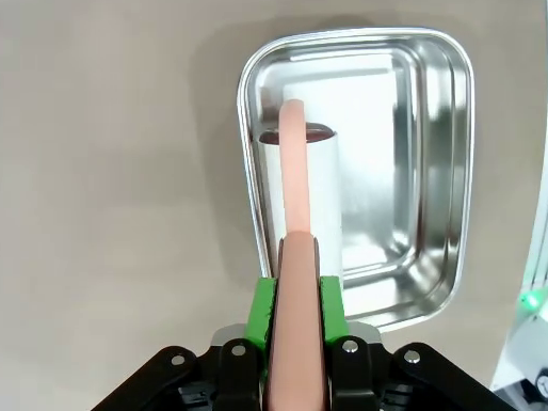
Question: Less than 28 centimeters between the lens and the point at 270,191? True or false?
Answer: true

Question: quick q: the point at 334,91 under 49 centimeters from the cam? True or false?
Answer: true

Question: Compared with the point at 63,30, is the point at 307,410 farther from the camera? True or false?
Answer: false

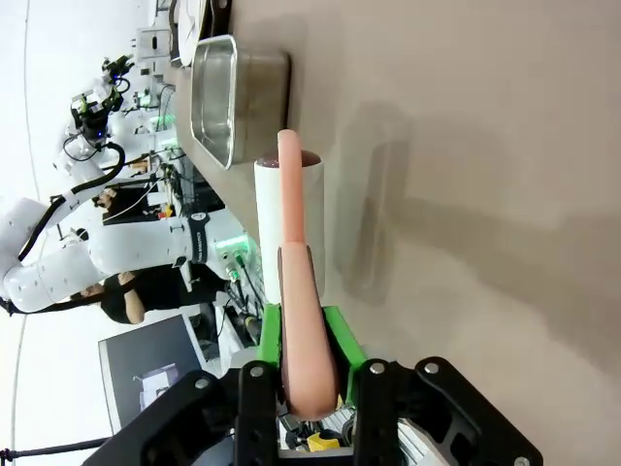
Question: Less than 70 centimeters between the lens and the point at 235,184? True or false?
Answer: true

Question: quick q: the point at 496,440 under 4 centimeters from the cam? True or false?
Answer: false

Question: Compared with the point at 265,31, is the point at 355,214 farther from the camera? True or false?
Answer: false

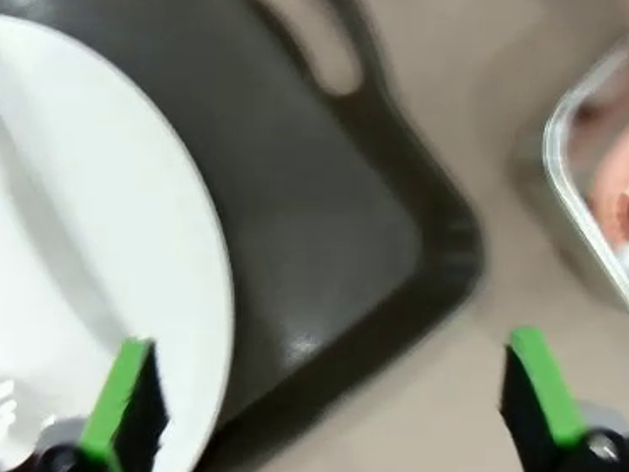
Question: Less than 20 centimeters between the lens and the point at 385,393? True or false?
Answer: false

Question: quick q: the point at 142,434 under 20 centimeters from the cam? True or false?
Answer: true

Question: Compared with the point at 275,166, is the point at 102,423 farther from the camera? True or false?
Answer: false

